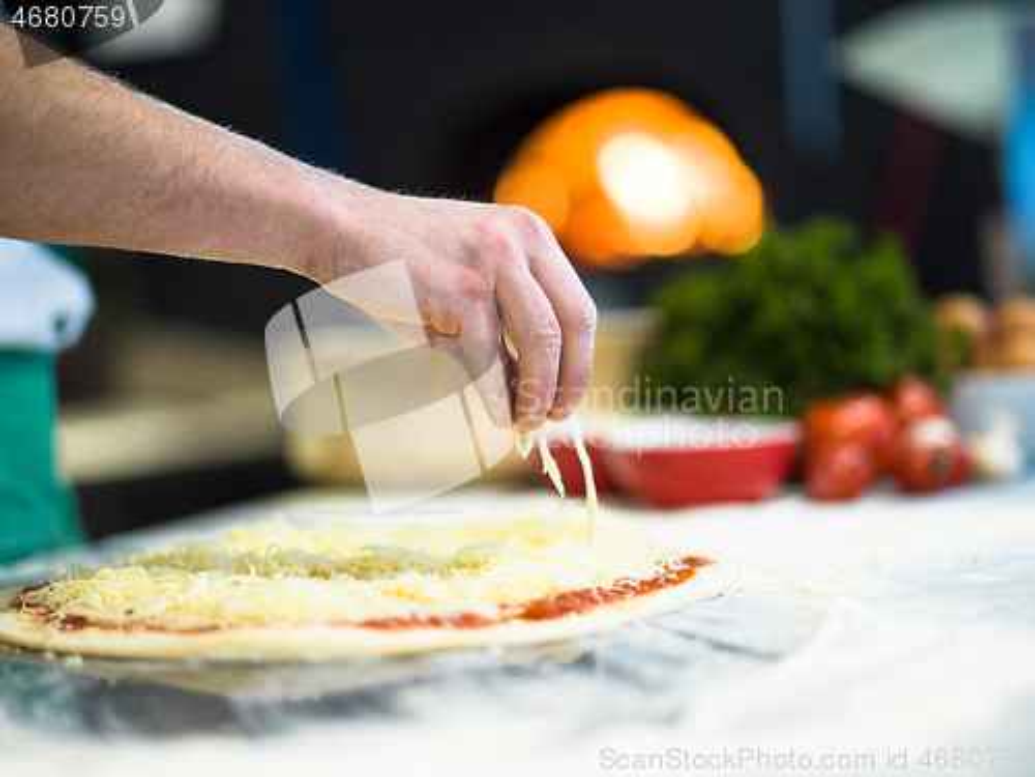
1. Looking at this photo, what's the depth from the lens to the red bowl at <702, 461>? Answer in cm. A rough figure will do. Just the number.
80
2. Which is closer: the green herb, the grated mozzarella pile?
grated mozzarella pile
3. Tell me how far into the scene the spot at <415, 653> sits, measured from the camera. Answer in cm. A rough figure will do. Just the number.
53
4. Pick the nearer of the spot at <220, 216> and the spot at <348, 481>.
spot at <220, 216>
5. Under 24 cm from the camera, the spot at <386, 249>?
No.
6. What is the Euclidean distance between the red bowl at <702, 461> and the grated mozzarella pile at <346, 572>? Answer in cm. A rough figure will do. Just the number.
27
